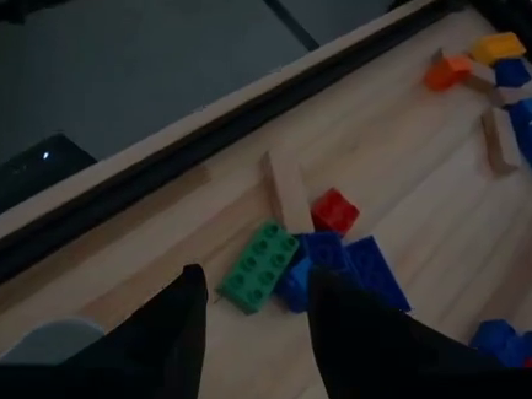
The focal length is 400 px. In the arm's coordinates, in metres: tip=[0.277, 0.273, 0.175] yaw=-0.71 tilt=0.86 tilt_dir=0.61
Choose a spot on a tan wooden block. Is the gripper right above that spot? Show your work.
Tan wooden block: pixel (505, 158)
Going straight down, the gripper lands at: (168, 367)
Error right in the image ≈ 0.339 m
Error up in the image ≈ 0.213 m
Image right, in the arm's axes = (cos(yaw), sin(yaw)) = (cos(-0.71), sin(-0.71)) = (0.758, -0.652)
Image up, in the arm's axes = (-sin(yaw), cos(yaw)) = (0.652, 0.758)
Move = error right × image right + error up × image up = 0.339 × (0.758, -0.652) + 0.213 × (0.652, 0.758) = (0.396, -0.060) m
New position = tip + move = (0.277, 0.273) + (0.396, -0.060) = (0.673, 0.213) m
Distance to move = √(0.396² + (-0.060)²) = 0.401 m
Lined up (within 0.02 m)? 0.401 ≥ 0.02, so no
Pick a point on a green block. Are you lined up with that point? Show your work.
Green block: pixel (248, 284)
Going straight down, the gripper lands at: (168, 367)
Error right in the image ≈ 0.049 m
Error up in the image ≈ 0.052 m
Image right, in the arm's axes = (cos(yaw), sin(yaw)) = (cos(-0.71), sin(-0.71)) = (0.758, -0.652)
Image up, in the arm's axes = (-sin(yaw), cos(yaw)) = (0.652, 0.758)
Move = error right × image right + error up × image up = 0.049 × (0.758, -0.652) + 0.052 × (0.652, 0.758) = (0.071, 0.007) m
New position = tip + move = (0.277, 0.273) + (0.071, 0.007) = (0.348, 0.280) m
Distance to move = √(0.071² + 0.007²) = 0.071 m
Lined up (within 0.02 m)? 0.071 ≥ 0.02, so no
